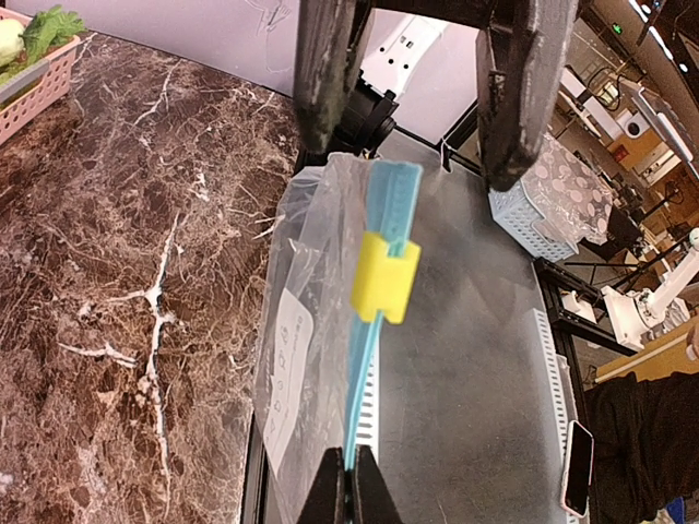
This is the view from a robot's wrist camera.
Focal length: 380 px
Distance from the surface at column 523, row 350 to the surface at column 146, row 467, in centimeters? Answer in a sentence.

It's about 52.6 cm.

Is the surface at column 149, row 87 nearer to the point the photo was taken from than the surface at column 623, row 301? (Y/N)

Y

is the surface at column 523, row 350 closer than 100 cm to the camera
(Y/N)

Y

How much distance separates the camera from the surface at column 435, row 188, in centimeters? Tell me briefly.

Around 63.9 cm.

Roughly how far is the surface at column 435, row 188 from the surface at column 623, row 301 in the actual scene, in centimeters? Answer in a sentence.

It comes to 56.2 cm.

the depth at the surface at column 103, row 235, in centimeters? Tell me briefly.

31.5 cm.

